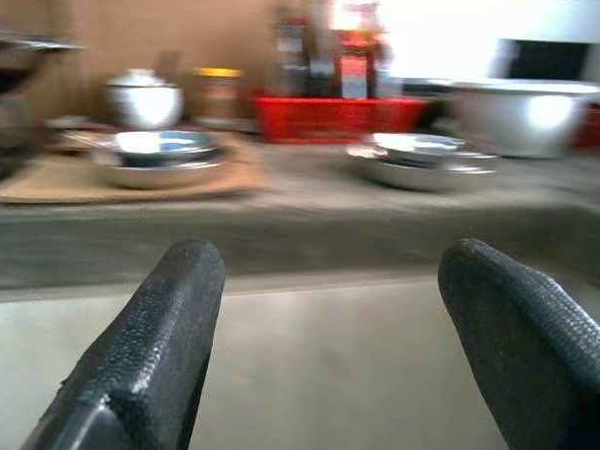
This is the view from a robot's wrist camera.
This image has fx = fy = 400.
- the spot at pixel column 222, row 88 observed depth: 0.80 meters
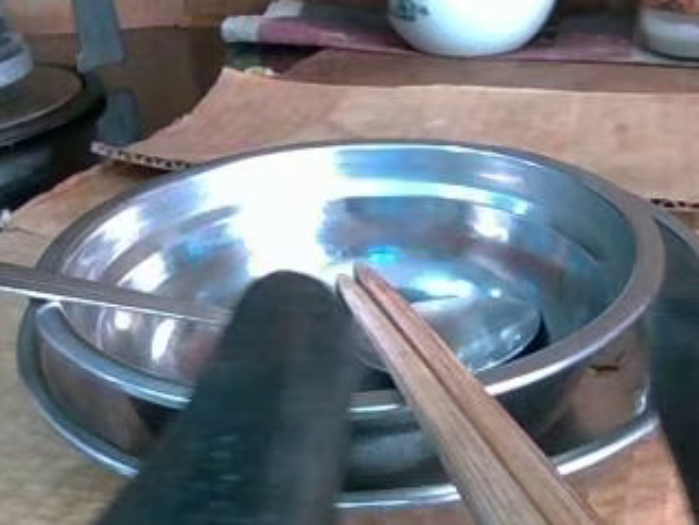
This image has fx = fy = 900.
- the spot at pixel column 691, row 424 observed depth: 0.09 meters
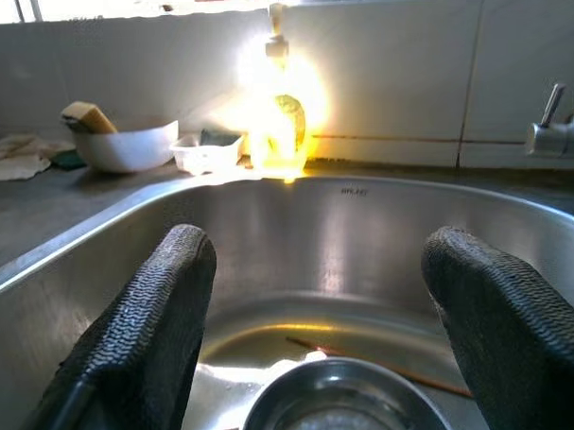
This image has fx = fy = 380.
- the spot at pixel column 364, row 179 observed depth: 0.45 meters
